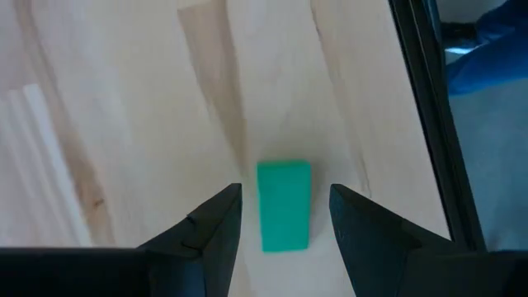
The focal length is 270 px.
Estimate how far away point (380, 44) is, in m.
0.179
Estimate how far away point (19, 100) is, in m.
0.168
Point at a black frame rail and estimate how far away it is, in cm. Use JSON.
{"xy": [425, 107], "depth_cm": 17.9}
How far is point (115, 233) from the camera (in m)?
0.176
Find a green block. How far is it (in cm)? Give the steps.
Location: (284, 223)
Edges: (259, 207), (310, 204)
Size in the image = √((310 - 259)² + (207 - 204)²) = 51 px
Physical size ≈ 3.0 cm
Depth = focal length × physical size / size in the image = 270 × 3.0 / 51 = 15.9 cm
